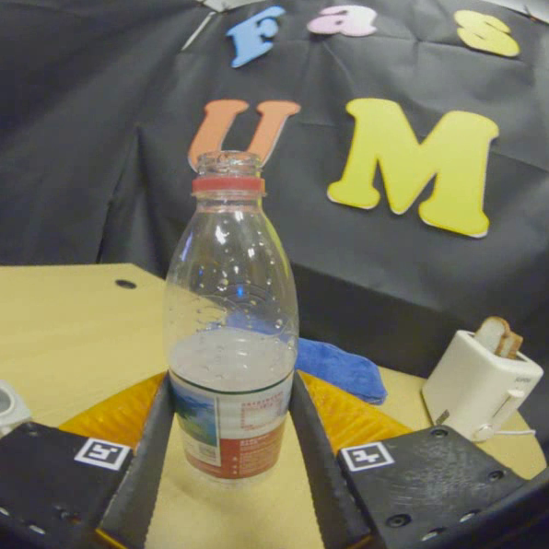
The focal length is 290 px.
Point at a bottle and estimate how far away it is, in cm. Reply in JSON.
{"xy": [229, 323], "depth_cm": 10.1}
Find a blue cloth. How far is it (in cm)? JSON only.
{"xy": [328, 362], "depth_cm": 48.9}
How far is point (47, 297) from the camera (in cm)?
48.7
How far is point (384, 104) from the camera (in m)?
0.551
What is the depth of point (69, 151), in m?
0.835
